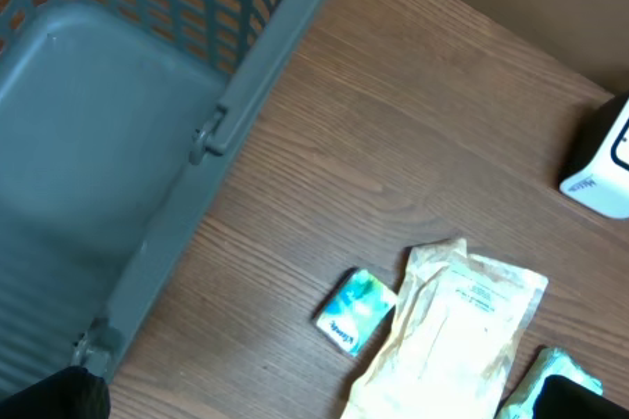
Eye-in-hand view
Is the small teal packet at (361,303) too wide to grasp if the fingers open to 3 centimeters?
Yes.

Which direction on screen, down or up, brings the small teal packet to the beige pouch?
down

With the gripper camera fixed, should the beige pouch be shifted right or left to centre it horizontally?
left

